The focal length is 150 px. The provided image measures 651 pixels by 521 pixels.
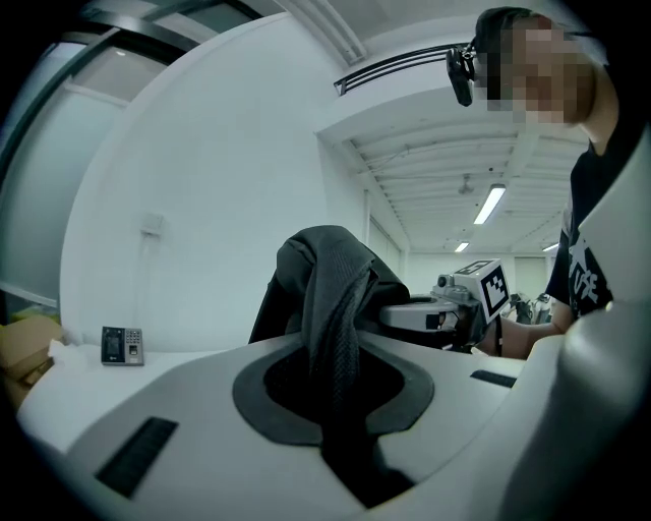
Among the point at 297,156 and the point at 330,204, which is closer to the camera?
the point at 297,156

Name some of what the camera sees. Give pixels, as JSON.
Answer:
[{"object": "dark strap", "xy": [335, 335]}]

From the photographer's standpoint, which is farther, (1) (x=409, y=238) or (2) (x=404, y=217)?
(1) (x=409, y=238)

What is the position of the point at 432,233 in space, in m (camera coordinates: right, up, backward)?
(2.932, 0.720, -3.735)

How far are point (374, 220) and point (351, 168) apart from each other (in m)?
1.437

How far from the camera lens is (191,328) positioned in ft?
1.682

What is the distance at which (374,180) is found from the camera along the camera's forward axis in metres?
2.120

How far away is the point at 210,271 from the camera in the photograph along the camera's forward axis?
602 mm

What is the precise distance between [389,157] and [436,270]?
175.01 inches

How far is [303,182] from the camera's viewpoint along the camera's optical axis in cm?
108.5

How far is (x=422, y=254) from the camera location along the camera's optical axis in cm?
489.3

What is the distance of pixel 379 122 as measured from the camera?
1068 millimetres

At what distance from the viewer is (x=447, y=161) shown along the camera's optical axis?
141.7cm

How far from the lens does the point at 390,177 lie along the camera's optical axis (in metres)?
2.019

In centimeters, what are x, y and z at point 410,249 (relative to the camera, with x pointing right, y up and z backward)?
(301.7, 35.0, -514.5)

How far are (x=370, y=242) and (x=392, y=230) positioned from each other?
1.314 m

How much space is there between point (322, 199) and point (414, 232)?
3627 millimetres

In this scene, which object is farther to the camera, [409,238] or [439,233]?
[409,238]
